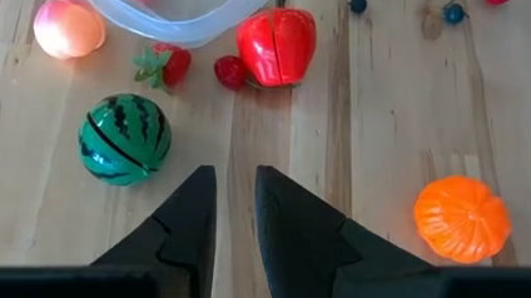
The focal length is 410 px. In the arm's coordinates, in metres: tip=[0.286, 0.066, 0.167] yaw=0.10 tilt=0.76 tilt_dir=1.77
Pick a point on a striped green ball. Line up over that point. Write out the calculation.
Striped green ball: pixel (125, 133)
Where the gripper would land: (248, 250)
Offset right in the picture ≈ -0.072 m
Offset up in the picture ≈ 0.065 m
Picture right, in the arm's axes = (cos(yaw), sin(yaw)) = (cos(0.10), sin(0.10)) = (0.995, 0.100)
Picture up, in the arm's axes = (-sin(yaw), cos(yaw)) = (-0.100, 0.995)
Move = offset right × picture right + offset up × picture up = -0.072 × (0.995, 0.100) + 0.065 × (-0.100, 0.995) = (-0.078, 0.057) m
New position = tip + move = (0.286, 0.066) + (-0.078, 0.057) = (0.208, 0.123) m
Length of the move = √((-0.078)² + 0.057²) = 0.097 m
Lined up to begin with (within 0.02 m)? 0.097 ≥ 0.02, so no
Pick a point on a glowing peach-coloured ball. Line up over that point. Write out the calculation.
Glowing peach-coloured ball: pixel (68, 23)
Where the gripper would land: (248, 250)
Offset right in the picture ≈ -0.129 m
Offset up in the picture ≈ 0.163 m
Picture right, in the arm's axes = (cos(yaw), sin(yaw)) = (cos(0.10), sin(0.10)) = (0.995, 0.100)
Picture up, in the arm's axes = (-sin(yaw), cos(yaw)) = (-0.100, 0.995)
Move = offset right × picture right + offset up × picture up = -0.129 × (0.995, 0.100) + 0.163 × (-0.100, 0.995) = (-0.145, 0.149) m
New position = tip + move = (0.286, 0.066) + (-0.145, 0.149) = (0.141, 0.215) m
Length of the move = √((-0.145)² + 0.149²) = 0.208 m
Lined up to begin with (within 0.02 m)? 0.208 ≥ 0.02, so no
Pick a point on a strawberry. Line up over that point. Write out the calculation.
Strawberry: pixel (165, 60)
Where the gripper would land: (248, 250)
Offset right in the picture ≈ -0.056 m
Offset up in the picture ≈ 0.133 m
Picture right, in the arm's axes = (cos(yaw), sin(yaw)) = (cos(0.10), sin(0.10)) = (0.995, 0.100)
Picture up, in the arm's axes = (-sin(yaw), cos(yaw)) = (-0.100, 0.995)
Move = offset right × picture right + offset up × picture up = -0.056 × (0.995, 0.100) + 0.133 × (-0.100, 0.995) = (-0.069, 0.127) m
New position = tip + move = (0.286, 0.066) + (-0.069, 0.127) = (0.217, 0.193) m
Length of the move = √((-0.069)² + 0.127²) = 0.145 m
Lined up to begin with (within 0.02 m)? 0.145 ≥ 0.02, so no
